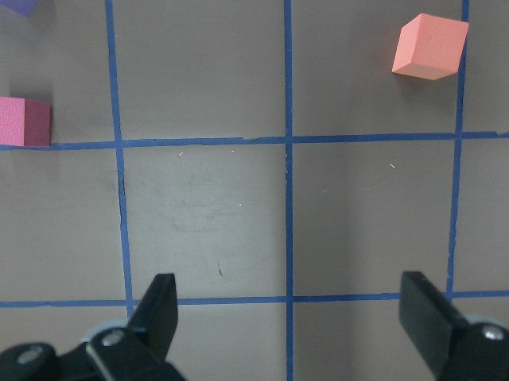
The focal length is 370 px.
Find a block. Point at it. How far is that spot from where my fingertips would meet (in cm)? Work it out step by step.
Where the fingertips would meet: pixel (287, 279), depth ≈ 15.9 cm
Block: pixel (432, 40), depth ≈ 45.0 cm
Forward = object depth - fingertip depth = 45.0 - 15.9 = 29.1 cm
Right of the fingertips ≈ 19.6 cm
Down from the fingertips ≈ -22.0 cm
Distance = √(forward² + right² + down²) = √(29.1² + 19.6² + (-22.0)²) = 41.4 cm
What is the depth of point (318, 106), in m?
0.519
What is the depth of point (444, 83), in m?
0.516
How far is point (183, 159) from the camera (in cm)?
52.8
